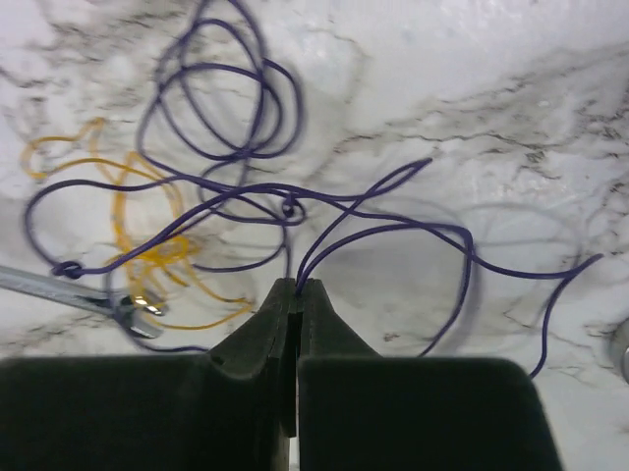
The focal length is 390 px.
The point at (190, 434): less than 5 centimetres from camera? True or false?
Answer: true
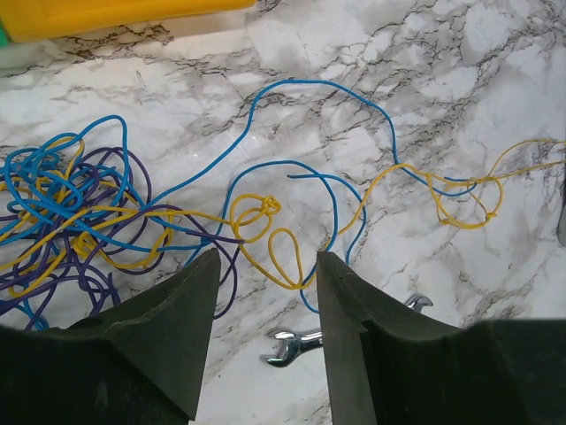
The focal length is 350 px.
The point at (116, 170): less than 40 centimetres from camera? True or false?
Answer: true
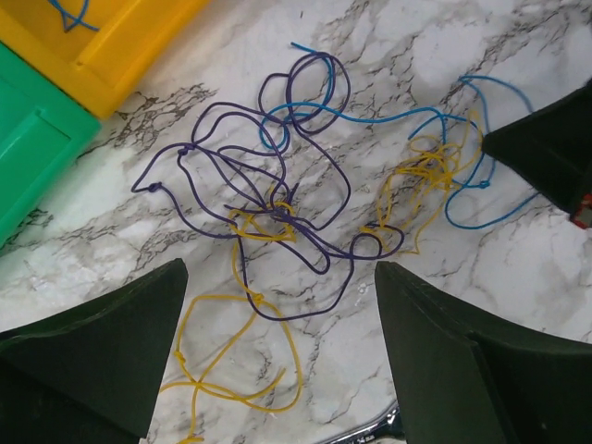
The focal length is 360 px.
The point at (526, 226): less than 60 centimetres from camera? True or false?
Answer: true
